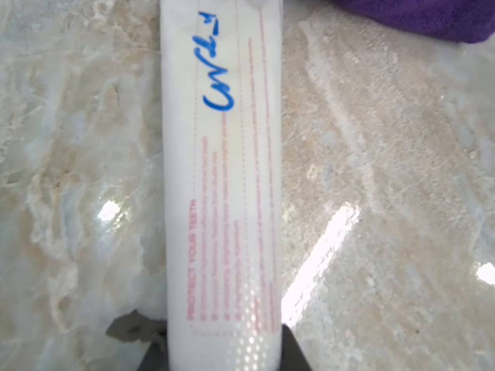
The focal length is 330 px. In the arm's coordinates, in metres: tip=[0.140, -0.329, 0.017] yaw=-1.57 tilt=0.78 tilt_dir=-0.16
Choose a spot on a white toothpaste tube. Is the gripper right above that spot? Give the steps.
White toothpaste tube: at (222, 158)
Spot straight below the gripper: (227, 333)
Gap right in the image: about -0.004 m
Gap up in the image: about 0.046 m
Image right, in the arm's axes = (cos(yaw), sin(yaw)) = (cos(-1.57), sin(-1.57)) = (0.001, -1.000)
Image up, in the arm's axes = (-sin(yaw), cos(yaw)) = (1.000, 0.001)
Move = gap right * image right + gap up * image up = -0.004 * (0.001, -1.000) + 0.046 * (1.000, 0.001) = (0.046, 0.004) m
New position = tip + move = (0.140, -0.329) + (0.046, 0.004) = (0.186, -0.325) m
Distance to move = sqrt(0.046^2 + 0.004^2) = 0.046 m
Lined up (within 0.02 m)? 0.046 >= 0.02, so no
